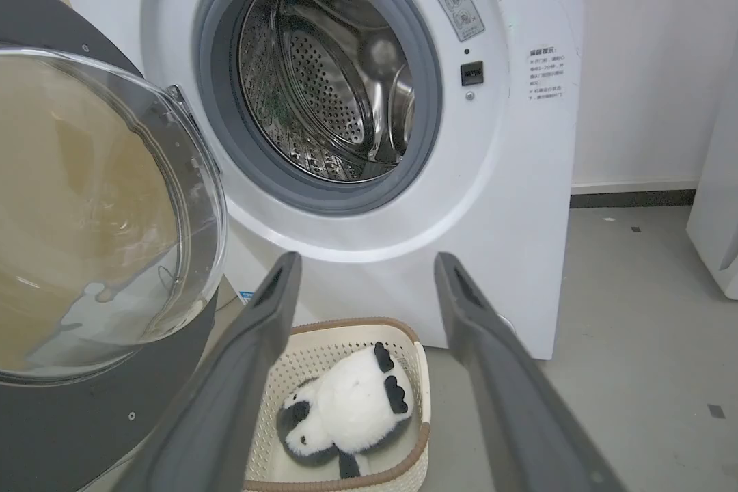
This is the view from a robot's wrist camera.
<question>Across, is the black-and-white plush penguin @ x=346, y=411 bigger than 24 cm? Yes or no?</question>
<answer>no</answer>
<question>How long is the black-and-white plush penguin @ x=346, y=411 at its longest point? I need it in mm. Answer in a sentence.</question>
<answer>Physically, the black-and-white plush penguin @ x=346, y=411 is about 207 mm in length.</answer>
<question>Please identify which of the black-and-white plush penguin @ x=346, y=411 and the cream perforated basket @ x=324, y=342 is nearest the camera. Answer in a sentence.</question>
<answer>Comparing the black-and-white plush penguin @ x=346, y=411 with the cream perforated basket @ x=324, y=342, the nearer to the camera is the black-and-white plush penguin.</answer>
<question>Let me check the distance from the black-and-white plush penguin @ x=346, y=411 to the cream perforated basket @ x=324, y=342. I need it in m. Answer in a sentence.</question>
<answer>From the black-and-white plush penguin @ x=346, y=411 to the cream perforated basket @ x=324, y=342 it is 0.131 m.</answer>
